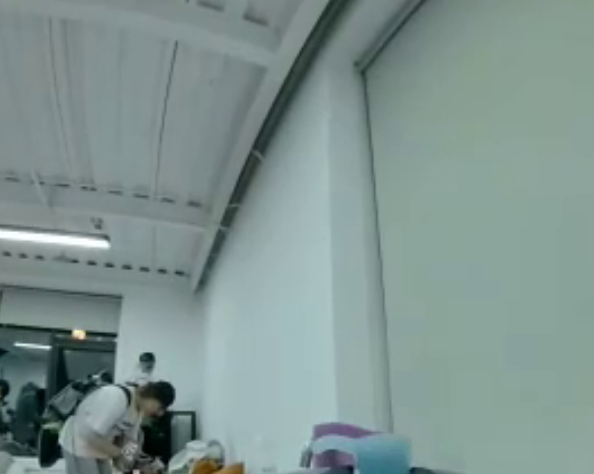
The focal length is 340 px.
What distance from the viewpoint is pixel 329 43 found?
1.582m

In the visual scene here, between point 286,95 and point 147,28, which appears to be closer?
point 147,28

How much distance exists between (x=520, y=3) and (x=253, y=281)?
179.4 cm

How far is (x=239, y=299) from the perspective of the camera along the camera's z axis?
7.600 feet

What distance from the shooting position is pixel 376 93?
4.620 ft

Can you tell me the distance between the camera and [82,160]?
2.692 meters

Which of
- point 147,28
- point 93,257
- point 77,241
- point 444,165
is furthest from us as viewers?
point 93,257

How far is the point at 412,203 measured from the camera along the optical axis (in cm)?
101.5

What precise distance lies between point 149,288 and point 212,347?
1.867 meters

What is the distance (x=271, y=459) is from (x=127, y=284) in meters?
4.381

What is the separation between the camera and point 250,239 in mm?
2279

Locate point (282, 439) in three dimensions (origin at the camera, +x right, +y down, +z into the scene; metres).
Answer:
(-0.089, 0.781, 1.204)

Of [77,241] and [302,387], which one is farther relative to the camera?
[77,241]

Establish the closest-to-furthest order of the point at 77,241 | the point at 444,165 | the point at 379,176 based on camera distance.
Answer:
the point at 444,165 < the point at 379,176 < the point at 77,241

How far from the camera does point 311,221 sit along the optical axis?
1.288 m

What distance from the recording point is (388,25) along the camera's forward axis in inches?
54.41

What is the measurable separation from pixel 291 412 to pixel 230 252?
1982 millimetres

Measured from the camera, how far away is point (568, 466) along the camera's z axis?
0.387m

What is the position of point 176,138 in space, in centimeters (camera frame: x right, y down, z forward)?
(-87.8, -72.1, 253.9)

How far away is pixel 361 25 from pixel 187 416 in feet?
13.808

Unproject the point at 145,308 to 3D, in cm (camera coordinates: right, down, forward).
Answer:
(-205.7, 89.5, 452.0)

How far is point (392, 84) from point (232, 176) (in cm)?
155.6

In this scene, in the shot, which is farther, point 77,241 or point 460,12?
point 77,241
